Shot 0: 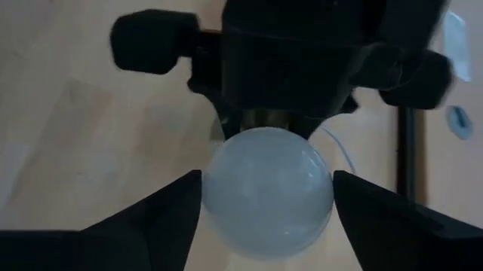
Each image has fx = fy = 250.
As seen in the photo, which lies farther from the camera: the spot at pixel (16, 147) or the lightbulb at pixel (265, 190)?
spot at pixel (16, 147)

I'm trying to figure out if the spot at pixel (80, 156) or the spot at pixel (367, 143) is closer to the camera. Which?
spot at pixel (80, 156)

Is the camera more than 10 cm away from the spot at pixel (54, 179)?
Yes.

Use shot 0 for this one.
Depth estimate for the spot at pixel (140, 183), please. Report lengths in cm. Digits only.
25.9

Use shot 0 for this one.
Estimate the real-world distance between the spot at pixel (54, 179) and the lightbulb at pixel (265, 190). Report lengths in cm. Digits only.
23.3

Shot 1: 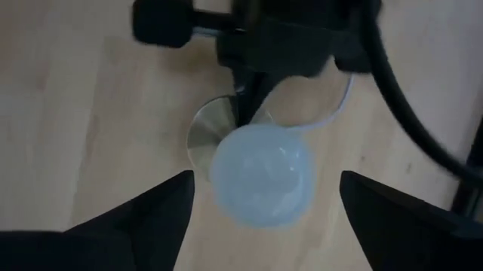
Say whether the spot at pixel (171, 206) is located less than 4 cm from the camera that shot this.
No.

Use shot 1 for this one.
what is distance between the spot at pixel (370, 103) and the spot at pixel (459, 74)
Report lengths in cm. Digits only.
13.3

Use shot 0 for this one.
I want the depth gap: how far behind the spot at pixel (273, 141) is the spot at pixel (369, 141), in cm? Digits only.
28.8

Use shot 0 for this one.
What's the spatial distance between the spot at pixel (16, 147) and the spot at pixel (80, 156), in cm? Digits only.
5.3

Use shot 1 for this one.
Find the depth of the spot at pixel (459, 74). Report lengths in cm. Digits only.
31.6

